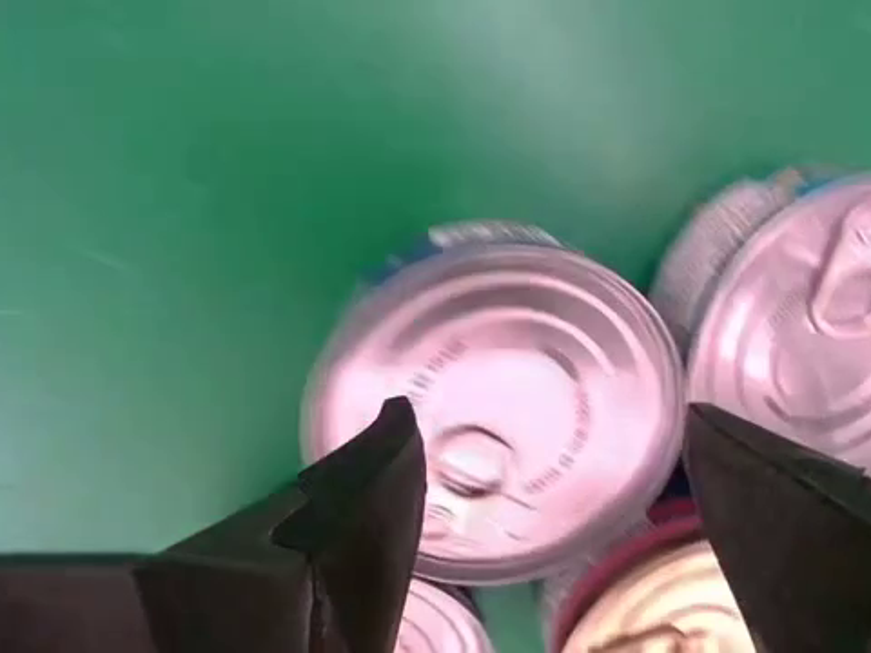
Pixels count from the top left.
**Question:** Is the silver-lidded tin @ (501, 392) leftward or rightward of the gripper?
**Answer:** left

**Question:** What forward distance along the gripper's pointing direction separates the fingertips from the silver-lidded tin @ (501, 392) in cm? Digits only.
**Answer:** 2.4

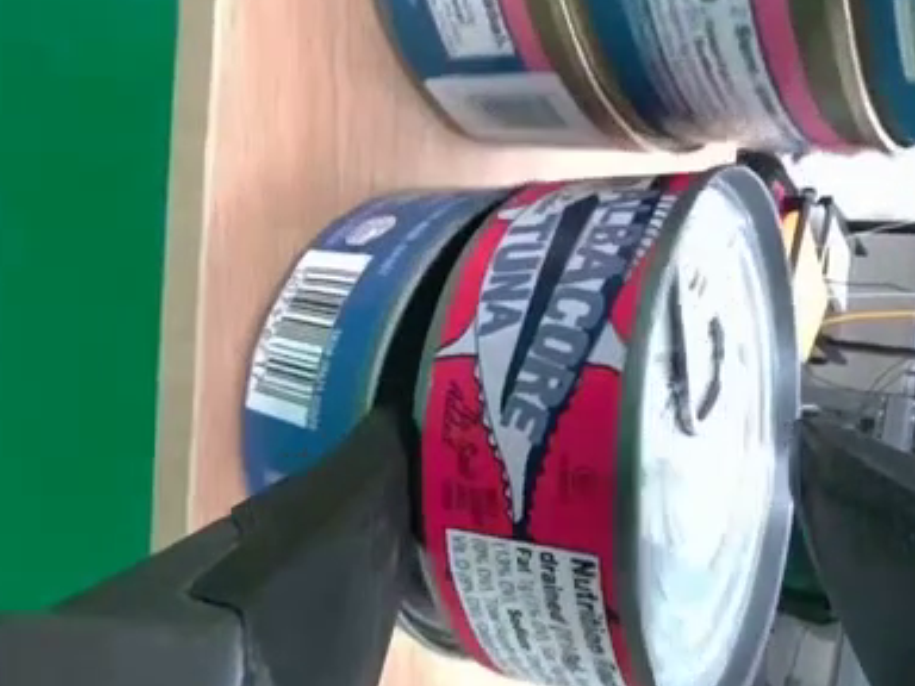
**Question:** Is the blue-labelled tin @ (327, 313) leftward or rightward of the gripper?
**Answer:** left

**Question:** What forward distance along the gripper's pointing direction separates the fingertips from the blue-labelled tin @ (327, 313) in cm? Digits only.
**Answer:** 1.5

